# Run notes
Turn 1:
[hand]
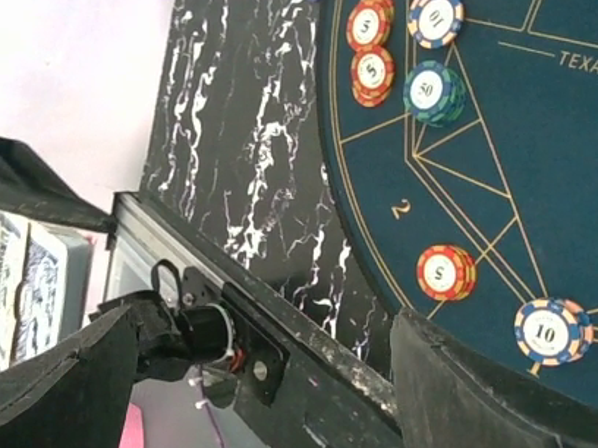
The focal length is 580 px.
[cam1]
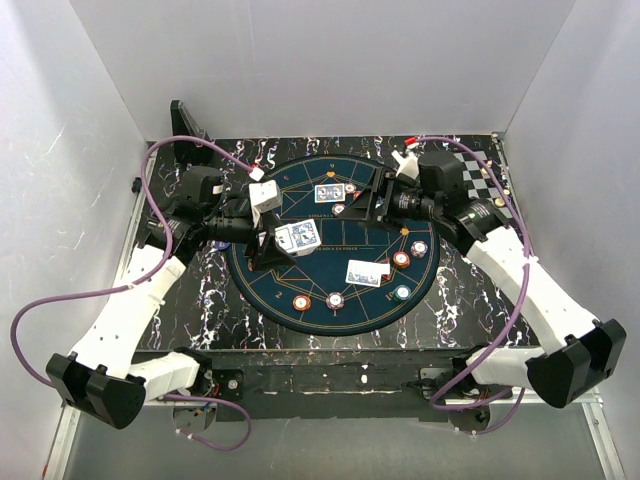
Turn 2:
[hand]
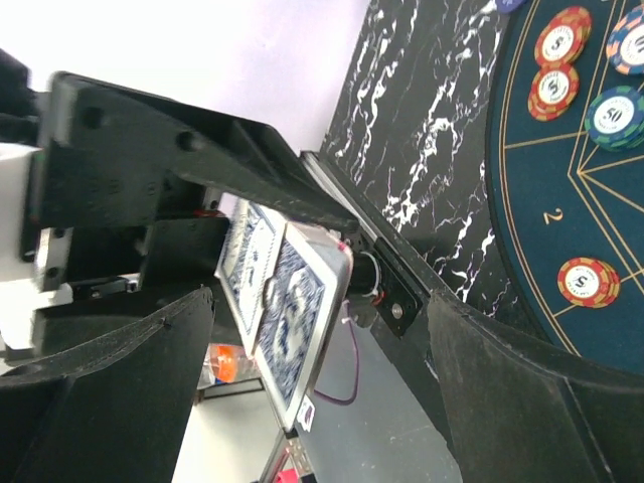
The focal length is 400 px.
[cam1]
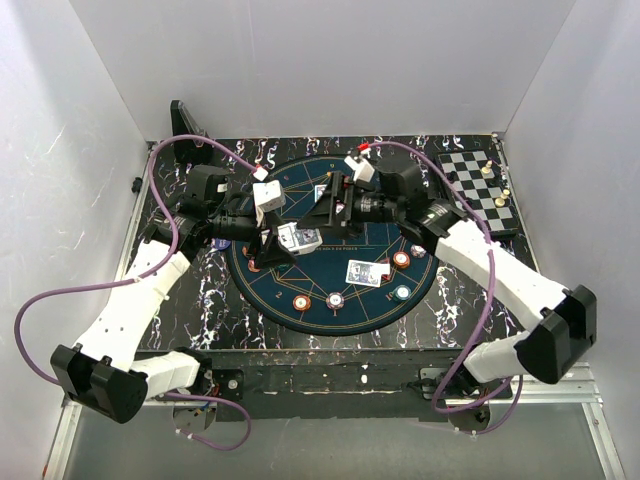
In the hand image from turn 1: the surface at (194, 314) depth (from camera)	60.8 cm
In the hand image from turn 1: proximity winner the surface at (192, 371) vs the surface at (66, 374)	The surface at (66, 374)
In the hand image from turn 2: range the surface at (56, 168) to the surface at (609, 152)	37.3 cm
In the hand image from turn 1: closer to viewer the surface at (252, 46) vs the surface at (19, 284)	The surface at (19, 284)
